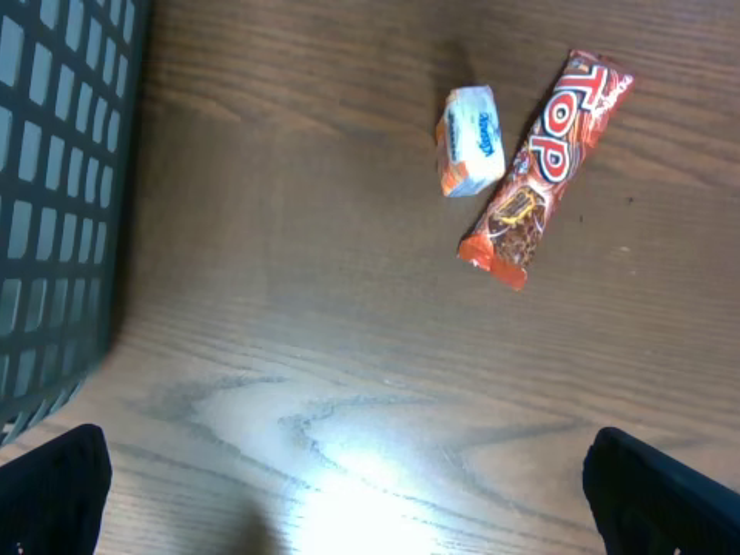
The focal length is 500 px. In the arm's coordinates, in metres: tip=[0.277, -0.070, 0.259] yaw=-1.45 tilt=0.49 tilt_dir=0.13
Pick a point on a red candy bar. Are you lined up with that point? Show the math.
Red candy bar: pixel (594, 84)
Where the gripper would land: (345, 339)
Error right in the picture: about 0.170 m
Error up in the picture: about 0.177 m
Picture right, in the arm's axes = (cos(yaw), sin(yaw)) = (cos(-1.45), sin(-1.45)) = (0.121, -0.993)
Picture up, in the arm's axes = (-sin(yaw), cos(yaw)) = (0.993, 0.121)
Move = error right * picture right + error up * picture up = 0.170 * (0.121, -0.993) + 0.177 * (0.993, 0.121) = (0.196, -0.147) m
New position = tip + move = (0.277, -0.070) + (0.196, -0.147) = (0.473, -0.217) m
Distance to move = sqrt(0.196^2 + (-0.147)^2) = 0.245 m
Lined up (within 0.02 m)? 0.245 >= 0.02, so no
